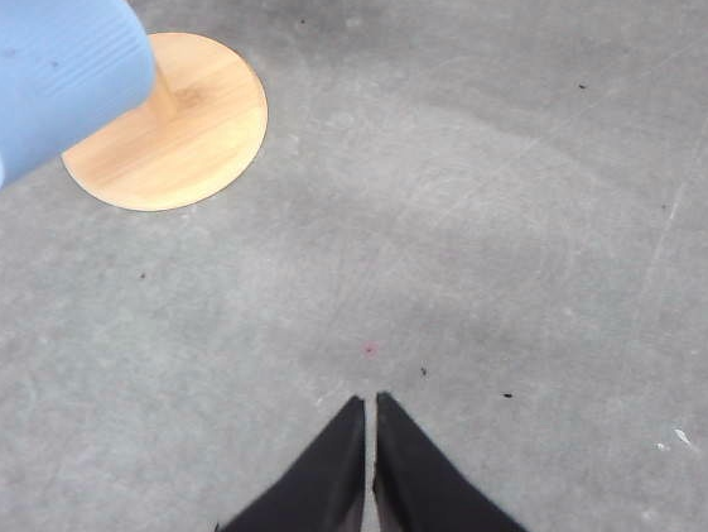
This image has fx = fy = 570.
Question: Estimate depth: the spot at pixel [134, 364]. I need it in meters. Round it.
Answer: 0.36 meters.

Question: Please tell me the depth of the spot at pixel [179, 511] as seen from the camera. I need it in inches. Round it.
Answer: 13 inches.

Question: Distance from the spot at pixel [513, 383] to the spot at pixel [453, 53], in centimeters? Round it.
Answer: 26 centimeters.

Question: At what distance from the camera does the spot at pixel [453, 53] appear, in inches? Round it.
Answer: 18 inches.

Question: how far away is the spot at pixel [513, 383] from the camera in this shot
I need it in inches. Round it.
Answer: 14 inches.

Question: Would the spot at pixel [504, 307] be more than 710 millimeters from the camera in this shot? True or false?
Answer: False.

